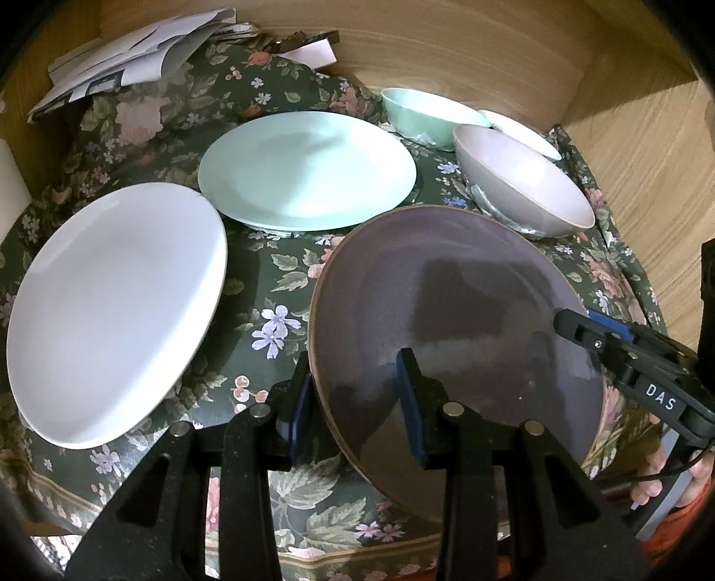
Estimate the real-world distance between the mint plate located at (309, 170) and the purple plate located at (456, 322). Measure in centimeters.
17.0 centimetres
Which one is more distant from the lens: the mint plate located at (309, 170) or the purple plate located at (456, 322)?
the mint plate
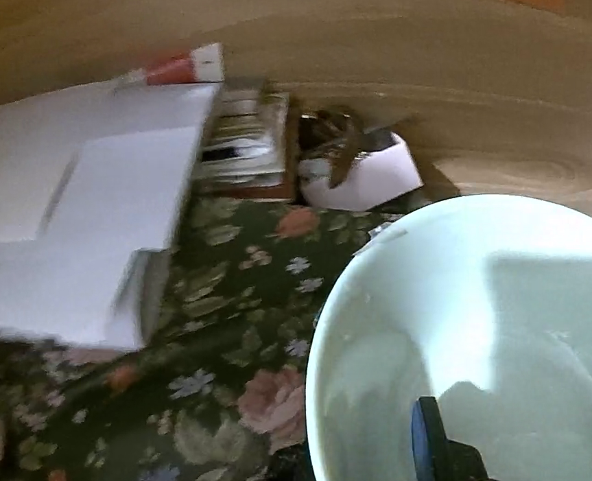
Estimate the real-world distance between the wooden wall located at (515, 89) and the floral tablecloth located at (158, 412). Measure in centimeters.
33.8 centimetres
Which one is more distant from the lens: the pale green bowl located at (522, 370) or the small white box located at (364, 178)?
the small white box
